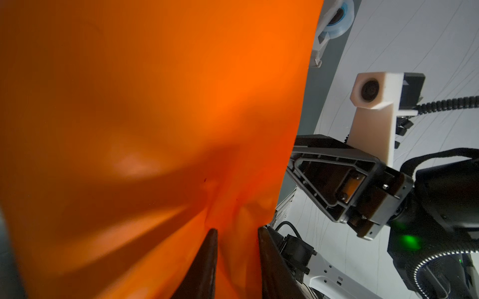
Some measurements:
* **remaining fingertip advance to the tape dispenser at (334, 23):** 23.6 cm.
* **the tape dispenser at (334, 23) sideways distance from gripper:** Right 14.4 cm.
* **tool-frame up/down offset to the tape dispenser at (334, 23):** Up 12.9 cm.
